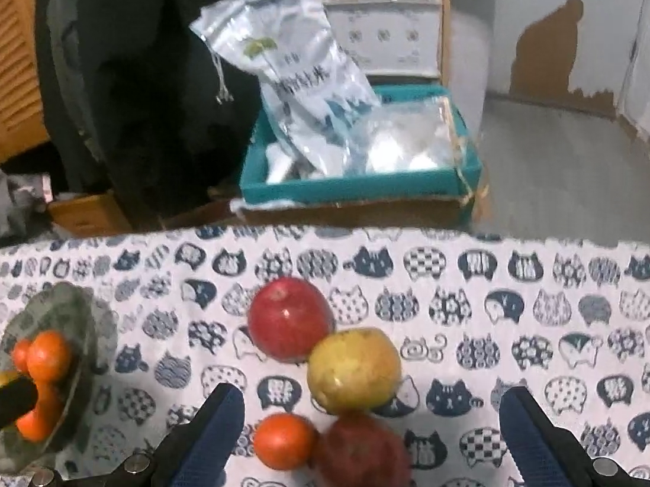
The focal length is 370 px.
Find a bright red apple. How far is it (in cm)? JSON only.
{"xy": [289, 319], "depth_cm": 27.7}
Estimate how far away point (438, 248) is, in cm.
36.0
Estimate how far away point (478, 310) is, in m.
0.335
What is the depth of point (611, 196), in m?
1.003
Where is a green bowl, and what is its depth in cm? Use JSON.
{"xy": [81, 325], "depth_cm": 34.6}
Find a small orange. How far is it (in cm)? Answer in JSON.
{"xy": [285, 441], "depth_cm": 24.1}
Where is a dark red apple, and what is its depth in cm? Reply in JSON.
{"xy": [366, 458], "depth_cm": 21.7}
